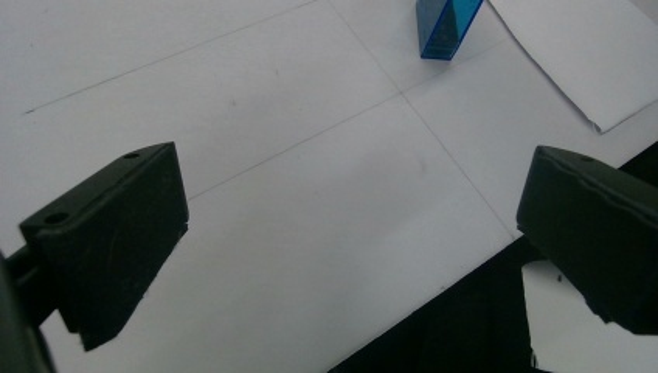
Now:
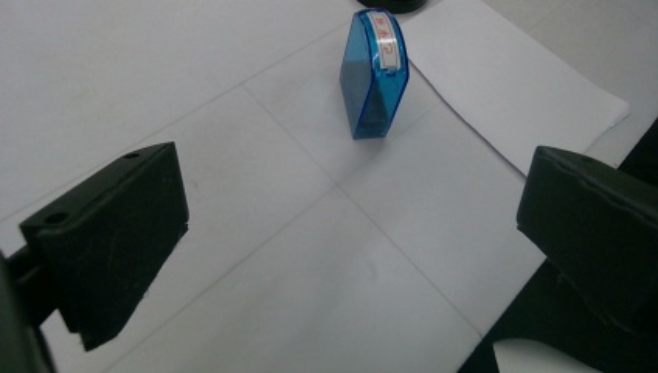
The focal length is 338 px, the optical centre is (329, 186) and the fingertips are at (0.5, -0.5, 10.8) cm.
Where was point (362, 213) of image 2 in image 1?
[420, 119]
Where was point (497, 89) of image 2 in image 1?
[569, 34]
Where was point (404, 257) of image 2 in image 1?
[452, 161]
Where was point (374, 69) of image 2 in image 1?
out of view
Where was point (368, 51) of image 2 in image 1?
out of view
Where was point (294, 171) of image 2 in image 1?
[363, 75]
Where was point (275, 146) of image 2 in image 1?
[349, 53]
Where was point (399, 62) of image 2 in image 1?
out of view
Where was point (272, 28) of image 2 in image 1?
out of view
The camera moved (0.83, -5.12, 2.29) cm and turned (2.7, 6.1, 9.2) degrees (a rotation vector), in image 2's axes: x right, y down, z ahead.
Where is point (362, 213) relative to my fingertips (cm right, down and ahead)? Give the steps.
Match in image 1: (420, 119)
Lens distortion: small
With the camera's turn undone = (420, 119) rotated by (-2.7, -6.1, -9.2) degrees = (372, 126)
Disparity in y = 126 - 213 = -87 px
Pixels from centre = 126 - 186 = -60 px
Depth = (focal length * move down - pixels from centre * move ahead) / disparity = (338 * (-5.12) - (-60) * 2.29) / (-87) = (-1730.56 - (-137.4)) / (-87) = -1593.16 / (-87) = 18.3 cm
Right of the camera = (x - centre x) * depth / focal length = (362 - 329) * 18.3 / 338 = 1.8 cm
Down from the camera = (y - centre y) * depth / focal length = (213 - 186) * 18.3 / 338 = 1.5 cm
From the fingertips = (right, down, depth) - fingertips = (1.8, 1.5, 18.3) - (0.5, -0.5, 10.8) = (1.3, 2.0, 7.5) cm
If I closed now, would that point be between the fingertips? no
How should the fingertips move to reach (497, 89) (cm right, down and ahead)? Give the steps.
Match in image 1: (569, 34)
Lens distortion: small
With the camera's turn undone = (569, 34) rotated by (-2.7, -6.1, -9.2) degrees = (491, 31)
Disparity in y = 31 - 89 = -58 px
Pixels from centre = 31 - 186 = -155 px
Depth = (focal length * move down - pixels from centre * move ahead) / disparity = (338 * (-5.12) - (-155) * 2.29) / (-58) = (-1730.56 - (-354.95)) / (-58) = -1375.61 / (-58) = 23.7 cm
Right of the camera = (x - centre x) * depth / focal length = (497 - 329) * 23.7 / 338 = 11.8 cm
Down from the camera = (y - centre y) * depth / focal length = (89 - 186) * 23.7 / 338 = -6.8 cm
From the fingertips = (right, down, depth) - fingertips = (11.8, -6.8, 23.7) - (0.5, -0.5, 10.8) = (11.3, -6.3, 12.9) cm
If I closed now, would that point be between the fingertips? no
